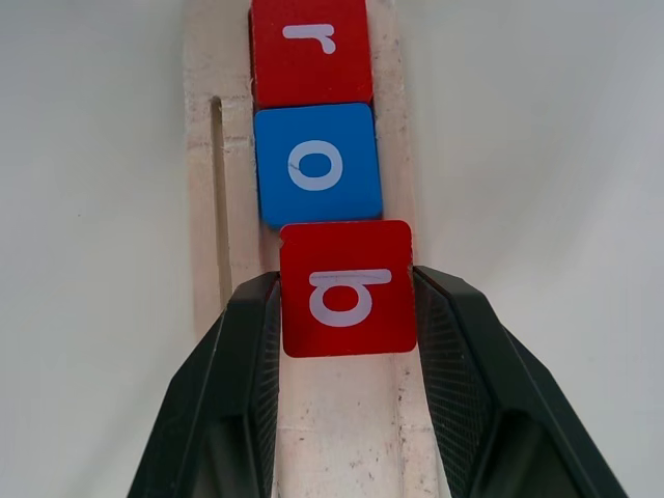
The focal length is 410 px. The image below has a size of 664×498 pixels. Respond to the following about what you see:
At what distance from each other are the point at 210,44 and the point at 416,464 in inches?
5.22

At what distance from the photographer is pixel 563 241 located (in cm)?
12.2

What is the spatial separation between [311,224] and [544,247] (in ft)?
0.236

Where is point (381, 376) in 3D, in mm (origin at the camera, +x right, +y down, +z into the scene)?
(15, 35, 112)

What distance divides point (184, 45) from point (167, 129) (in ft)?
0.083

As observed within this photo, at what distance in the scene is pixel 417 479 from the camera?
0.360 ft

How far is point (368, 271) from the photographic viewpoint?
0.097 metres

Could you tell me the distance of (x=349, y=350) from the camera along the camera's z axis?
95 mm

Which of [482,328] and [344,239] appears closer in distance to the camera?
[482,328]

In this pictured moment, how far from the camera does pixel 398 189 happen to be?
0.114m

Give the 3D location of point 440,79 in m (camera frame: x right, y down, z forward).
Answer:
(0.033, -0.049, 0.119)

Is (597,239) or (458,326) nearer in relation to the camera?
(458,326)

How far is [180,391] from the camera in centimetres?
6.2

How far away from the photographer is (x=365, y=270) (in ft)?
0.317

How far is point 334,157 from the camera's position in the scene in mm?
110

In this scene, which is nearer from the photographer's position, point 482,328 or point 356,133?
point 482,328

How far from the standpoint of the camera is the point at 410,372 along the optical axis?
0.367ft

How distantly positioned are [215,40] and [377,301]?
0.287 ft

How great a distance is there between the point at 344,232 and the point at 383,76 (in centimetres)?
4.9

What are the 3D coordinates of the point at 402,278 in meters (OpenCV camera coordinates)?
(0.018, 0.007, 0.097)

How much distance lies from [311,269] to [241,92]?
58 millimetres
